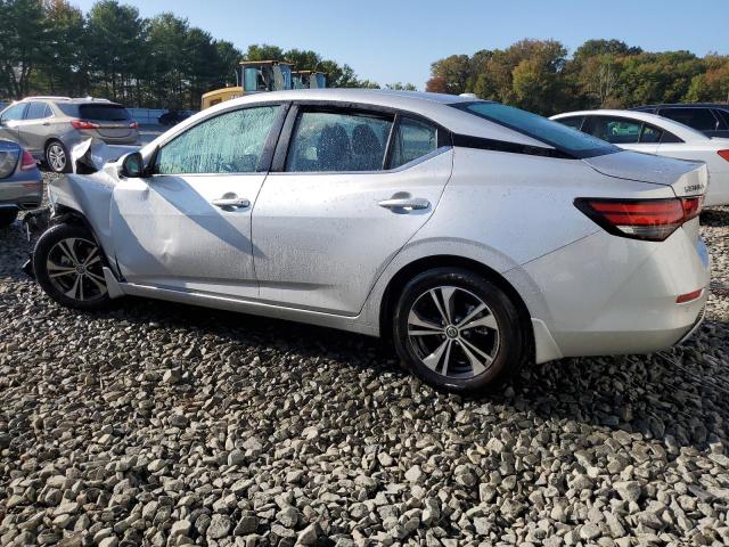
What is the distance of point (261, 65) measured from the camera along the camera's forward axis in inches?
899

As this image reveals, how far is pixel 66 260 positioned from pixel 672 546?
166 inches

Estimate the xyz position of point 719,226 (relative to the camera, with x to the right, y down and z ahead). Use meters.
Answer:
(4.79, -0.64, 8.00)

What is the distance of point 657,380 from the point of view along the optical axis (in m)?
3.30

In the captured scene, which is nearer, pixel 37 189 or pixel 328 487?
pixel 328 487

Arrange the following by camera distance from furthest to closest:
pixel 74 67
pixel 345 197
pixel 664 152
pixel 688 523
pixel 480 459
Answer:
pixel 74 67 → pixel 664 152 → pixel 345 197 → pixel 480 459 → pixel 688 523

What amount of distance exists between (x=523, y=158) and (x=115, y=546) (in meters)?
2.39

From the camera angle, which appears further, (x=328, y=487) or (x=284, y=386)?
(x=284, y=386)

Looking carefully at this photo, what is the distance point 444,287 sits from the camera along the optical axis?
3012 mm

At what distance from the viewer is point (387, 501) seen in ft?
7.74

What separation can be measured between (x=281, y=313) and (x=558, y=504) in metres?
1.86

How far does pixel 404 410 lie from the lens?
3037mm

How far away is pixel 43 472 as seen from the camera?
2539 millimetres

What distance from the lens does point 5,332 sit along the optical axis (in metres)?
4.11

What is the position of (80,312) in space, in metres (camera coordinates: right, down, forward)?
(-2.13, 0.29, 4.44)

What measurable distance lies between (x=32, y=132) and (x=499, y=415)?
13.6 m

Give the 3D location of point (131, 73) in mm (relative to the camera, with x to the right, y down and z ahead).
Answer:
(-24525, -21047, 62312)

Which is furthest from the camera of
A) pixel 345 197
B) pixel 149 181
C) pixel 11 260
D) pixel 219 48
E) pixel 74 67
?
pixel 219 48

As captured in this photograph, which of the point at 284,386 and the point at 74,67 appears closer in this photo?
the point at 284,386

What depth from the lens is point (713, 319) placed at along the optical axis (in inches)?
166

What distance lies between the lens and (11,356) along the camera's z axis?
371cm

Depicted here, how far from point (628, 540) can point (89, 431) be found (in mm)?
2414

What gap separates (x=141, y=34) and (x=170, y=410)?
69878 mm
